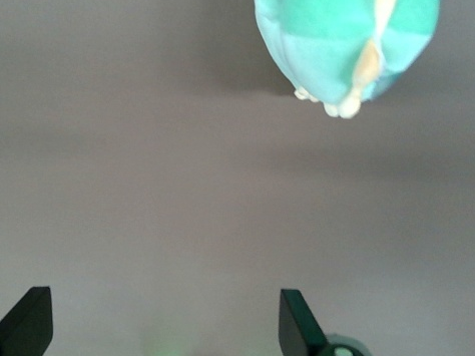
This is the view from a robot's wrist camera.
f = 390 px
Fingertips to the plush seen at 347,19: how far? 0.195 m
